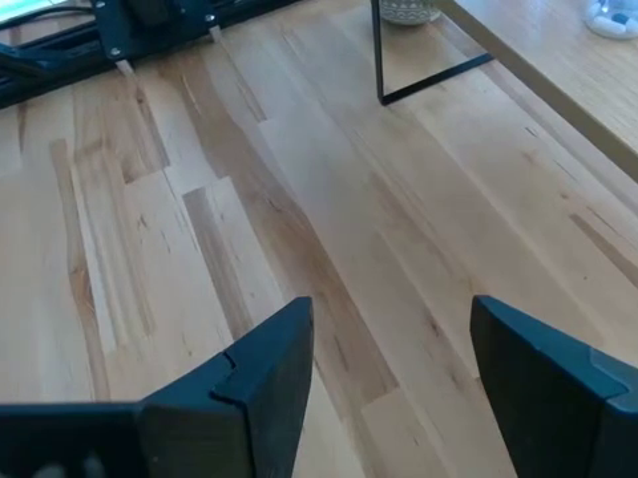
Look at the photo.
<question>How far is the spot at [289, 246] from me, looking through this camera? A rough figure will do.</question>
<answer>That's 13 inches.</answer>
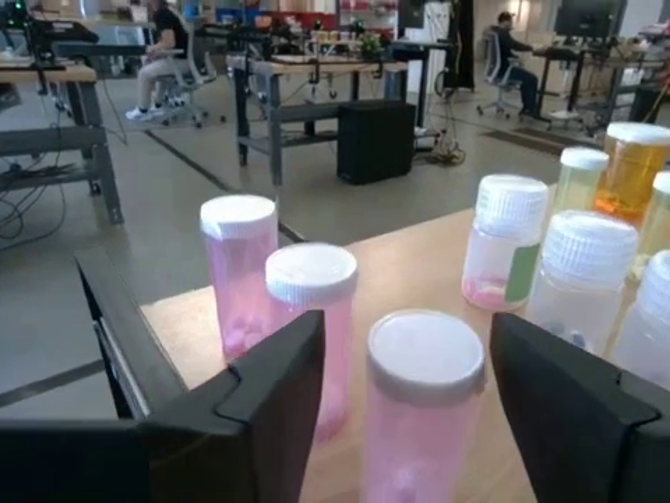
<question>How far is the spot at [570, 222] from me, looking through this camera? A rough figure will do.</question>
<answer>That's 6 inches.</answer>
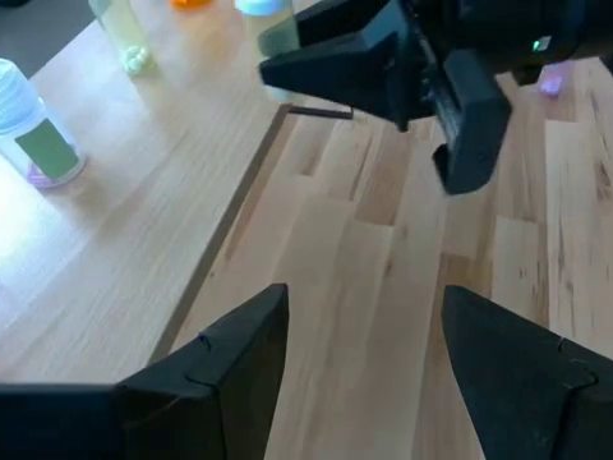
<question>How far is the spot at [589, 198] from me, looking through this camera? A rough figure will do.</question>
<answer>That's 14 inches.</answer>
